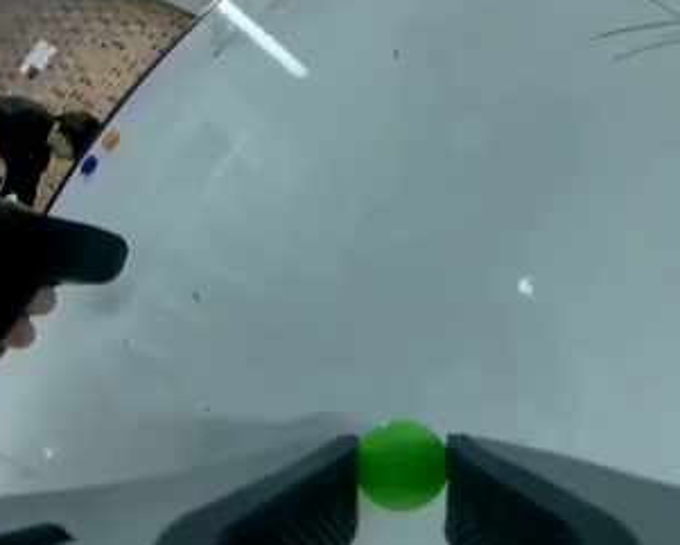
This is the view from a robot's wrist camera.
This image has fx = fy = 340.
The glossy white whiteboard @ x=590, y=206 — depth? About 12.3 centimeters.
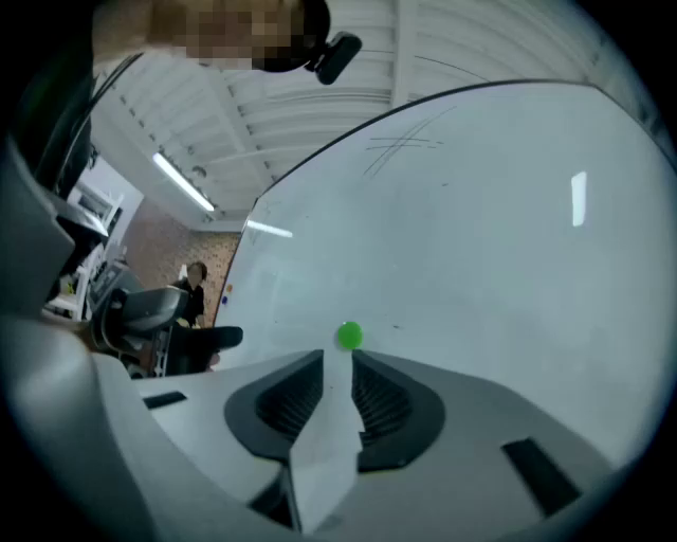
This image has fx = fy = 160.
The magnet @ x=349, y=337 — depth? About 17.5 centimeters.
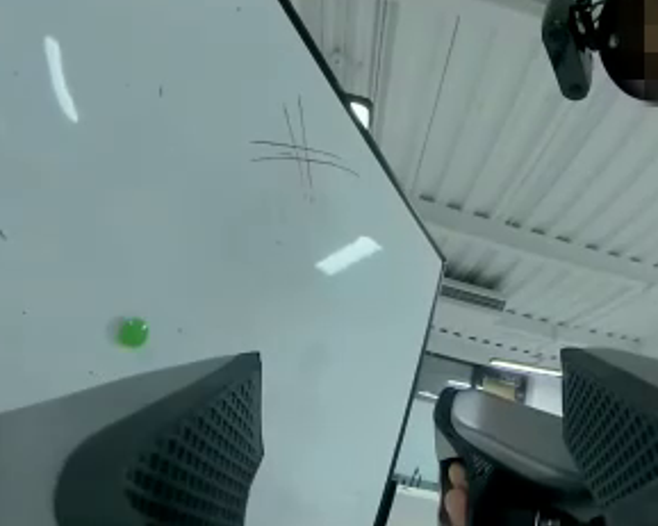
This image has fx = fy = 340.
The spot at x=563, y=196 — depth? About 202.0 centimeters.
